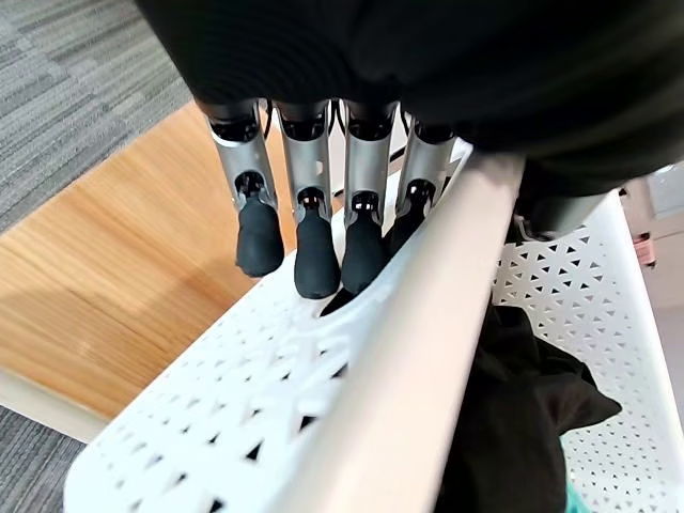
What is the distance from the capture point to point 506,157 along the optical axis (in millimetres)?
74

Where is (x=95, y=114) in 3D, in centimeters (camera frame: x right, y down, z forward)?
(-51.2, -32.5, 66.4)

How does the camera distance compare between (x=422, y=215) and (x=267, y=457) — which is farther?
(x=422, y=215)

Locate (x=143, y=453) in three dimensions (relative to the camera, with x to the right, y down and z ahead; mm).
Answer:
(-76, 66, 122)

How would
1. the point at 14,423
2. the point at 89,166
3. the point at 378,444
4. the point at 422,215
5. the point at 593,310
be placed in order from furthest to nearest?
the point at 89,166, the point at 14,423, the point at 593,310, the point at 422,215, the point at 378,444

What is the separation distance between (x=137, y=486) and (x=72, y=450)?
20.50 inches

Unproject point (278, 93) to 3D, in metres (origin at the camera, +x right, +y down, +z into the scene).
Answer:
(-0.015, -0.038, 0.069)

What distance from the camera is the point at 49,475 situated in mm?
441

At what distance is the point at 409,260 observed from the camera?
69mm

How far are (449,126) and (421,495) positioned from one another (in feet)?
0.223

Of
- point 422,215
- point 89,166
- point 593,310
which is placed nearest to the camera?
point 422,215

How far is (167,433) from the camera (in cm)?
11.5

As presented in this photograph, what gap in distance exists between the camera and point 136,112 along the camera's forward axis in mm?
729

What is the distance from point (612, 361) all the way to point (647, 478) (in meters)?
0.137

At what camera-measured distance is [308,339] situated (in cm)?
9.8

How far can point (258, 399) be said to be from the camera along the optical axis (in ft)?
0.297

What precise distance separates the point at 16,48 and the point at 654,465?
3.592 ft

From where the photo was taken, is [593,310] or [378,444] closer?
[378,444]

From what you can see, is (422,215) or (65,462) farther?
(65,462)

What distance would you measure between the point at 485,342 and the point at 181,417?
0.534 ft

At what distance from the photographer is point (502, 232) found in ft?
0.238

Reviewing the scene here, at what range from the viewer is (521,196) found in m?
0.087
